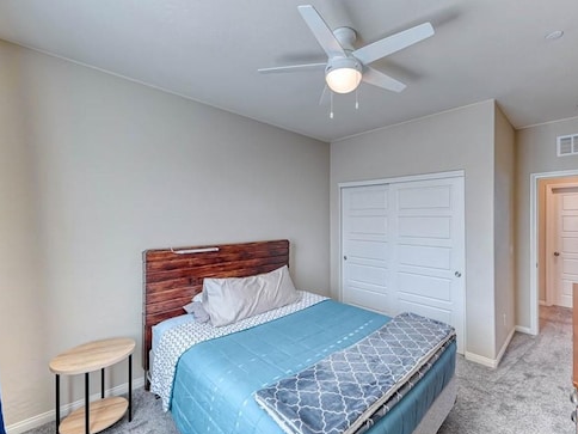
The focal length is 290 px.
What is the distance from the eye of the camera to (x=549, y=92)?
2321mm

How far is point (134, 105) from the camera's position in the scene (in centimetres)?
265

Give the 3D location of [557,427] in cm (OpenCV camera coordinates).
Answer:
(189, 148, 178)

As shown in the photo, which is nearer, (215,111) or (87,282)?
(87,282)

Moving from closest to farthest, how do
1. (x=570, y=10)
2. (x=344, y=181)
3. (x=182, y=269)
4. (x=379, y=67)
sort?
1. (x=570, y=10)
2. (x=379, y=67)
3. (x=182, y=269)
4. (x=344, y=181)

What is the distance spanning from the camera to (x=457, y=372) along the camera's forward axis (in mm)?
2587

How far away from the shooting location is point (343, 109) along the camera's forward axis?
303 centimetres

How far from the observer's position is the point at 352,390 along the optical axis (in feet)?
4.49

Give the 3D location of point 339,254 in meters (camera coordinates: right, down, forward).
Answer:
(0.79, 0.55, 4.19)

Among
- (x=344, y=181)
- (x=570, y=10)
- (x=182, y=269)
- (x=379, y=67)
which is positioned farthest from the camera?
(x=344, y=181)

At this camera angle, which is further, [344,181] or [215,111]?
[344,181]

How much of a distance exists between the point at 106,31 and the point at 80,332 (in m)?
2.14

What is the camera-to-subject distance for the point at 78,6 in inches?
69.1

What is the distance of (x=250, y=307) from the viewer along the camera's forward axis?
103 inches

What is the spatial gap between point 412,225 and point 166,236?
8.75ft

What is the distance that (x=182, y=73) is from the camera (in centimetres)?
245

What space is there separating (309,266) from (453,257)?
1865mm

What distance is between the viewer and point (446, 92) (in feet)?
8.14

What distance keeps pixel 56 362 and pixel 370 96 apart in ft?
10.4

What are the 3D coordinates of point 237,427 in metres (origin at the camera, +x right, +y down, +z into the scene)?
(-0.24, 1.03, 1.45)

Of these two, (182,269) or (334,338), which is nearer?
(334,338)

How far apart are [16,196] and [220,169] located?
1513mm

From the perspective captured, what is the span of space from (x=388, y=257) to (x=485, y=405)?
5.93 feet
